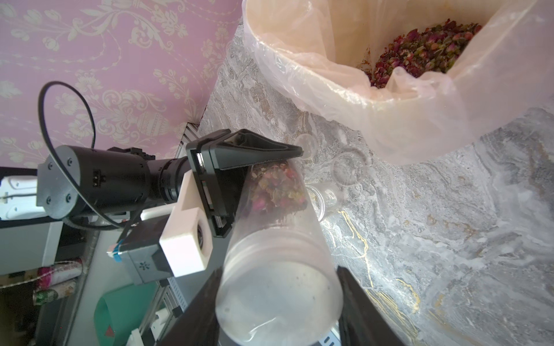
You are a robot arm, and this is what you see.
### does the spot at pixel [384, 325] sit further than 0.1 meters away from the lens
no

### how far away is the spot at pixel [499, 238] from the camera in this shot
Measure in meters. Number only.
0.271

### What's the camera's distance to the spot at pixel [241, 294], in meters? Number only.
0.076

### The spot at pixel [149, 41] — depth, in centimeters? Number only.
51.8

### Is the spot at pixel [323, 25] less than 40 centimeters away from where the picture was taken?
yes

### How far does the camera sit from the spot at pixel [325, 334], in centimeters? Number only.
8.1

